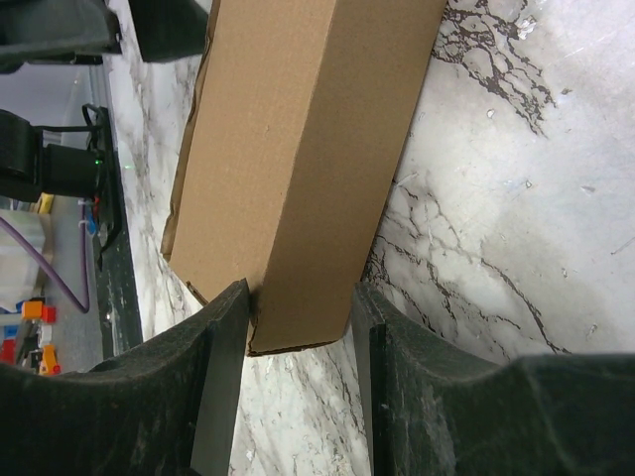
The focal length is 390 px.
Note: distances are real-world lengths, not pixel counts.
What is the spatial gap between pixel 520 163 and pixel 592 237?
0.033 metres

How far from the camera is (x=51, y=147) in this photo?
0.458 meters

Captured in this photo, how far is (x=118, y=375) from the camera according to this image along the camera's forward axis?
6.3 cm

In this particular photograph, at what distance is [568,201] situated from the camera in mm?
120

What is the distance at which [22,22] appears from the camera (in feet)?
0.609

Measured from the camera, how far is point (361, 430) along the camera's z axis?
0.176m

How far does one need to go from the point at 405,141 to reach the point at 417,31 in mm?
42

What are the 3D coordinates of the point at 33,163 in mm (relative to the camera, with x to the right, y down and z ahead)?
(-320, -86, 432)

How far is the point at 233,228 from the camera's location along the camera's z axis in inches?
6.38

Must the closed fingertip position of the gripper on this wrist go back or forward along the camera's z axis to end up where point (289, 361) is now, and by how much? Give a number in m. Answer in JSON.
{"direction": "forward", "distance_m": 0.066}

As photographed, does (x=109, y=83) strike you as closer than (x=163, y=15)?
No

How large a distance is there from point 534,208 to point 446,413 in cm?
9.9

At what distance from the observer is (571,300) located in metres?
0.118

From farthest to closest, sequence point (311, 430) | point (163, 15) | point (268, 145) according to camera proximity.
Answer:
point (163, 15) > point (311, 430) > point (268, 145)

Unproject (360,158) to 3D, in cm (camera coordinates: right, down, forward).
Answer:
(1.6, -3.1, 14.9)

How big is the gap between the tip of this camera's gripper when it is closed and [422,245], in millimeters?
51

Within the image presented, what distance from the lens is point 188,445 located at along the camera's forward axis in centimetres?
7.3

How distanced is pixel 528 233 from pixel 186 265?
0.150 m

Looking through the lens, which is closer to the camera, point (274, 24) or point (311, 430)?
point (274, 24)

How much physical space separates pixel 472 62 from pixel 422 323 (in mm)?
101

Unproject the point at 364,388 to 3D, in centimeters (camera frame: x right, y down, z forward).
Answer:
(1.3, 4.3, 11.2)

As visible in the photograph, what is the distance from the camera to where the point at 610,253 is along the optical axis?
0.111 meters

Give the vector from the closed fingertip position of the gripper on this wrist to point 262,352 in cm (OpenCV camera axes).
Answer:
(-1.6, 2.6, 0.6)

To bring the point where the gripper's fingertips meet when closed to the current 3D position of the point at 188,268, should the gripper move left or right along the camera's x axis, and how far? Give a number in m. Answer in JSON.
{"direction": "left", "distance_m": 0.058}

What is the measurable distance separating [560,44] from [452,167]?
0.165ft

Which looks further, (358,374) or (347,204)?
(347,204)

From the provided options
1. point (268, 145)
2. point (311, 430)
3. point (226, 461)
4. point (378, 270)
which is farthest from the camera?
point (311, 430)
